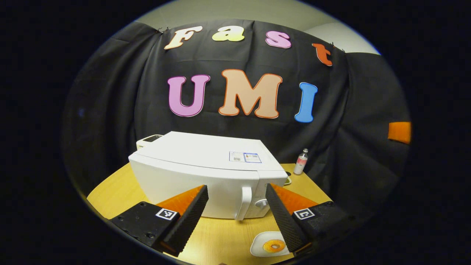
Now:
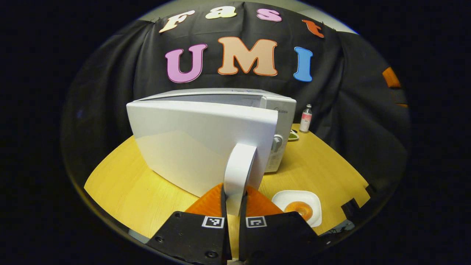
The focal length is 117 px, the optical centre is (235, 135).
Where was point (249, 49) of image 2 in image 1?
[253, 86]
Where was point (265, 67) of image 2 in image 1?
[266, 108]
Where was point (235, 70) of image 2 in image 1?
[236, 111]
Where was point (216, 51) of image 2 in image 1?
[219, 85]
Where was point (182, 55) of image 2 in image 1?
[184, 85]
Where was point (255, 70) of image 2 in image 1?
[256, 111]
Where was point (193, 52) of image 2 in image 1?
[196, 83]
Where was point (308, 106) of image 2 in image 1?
[304, 151]
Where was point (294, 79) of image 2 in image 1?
[295, 121]
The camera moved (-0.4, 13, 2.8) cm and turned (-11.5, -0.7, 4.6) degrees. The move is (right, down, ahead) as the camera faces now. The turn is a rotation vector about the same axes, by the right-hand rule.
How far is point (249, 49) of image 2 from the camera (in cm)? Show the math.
Same point in image 1: (253, 86)
Lens distortion: too large to triangulate
Estimated depth ~ 48.1 cm
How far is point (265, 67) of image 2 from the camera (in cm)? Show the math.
Same point in image 1: (266, 108)
Lens distortion: too large to triangulate
Estimated depth ~ 53.5 cm
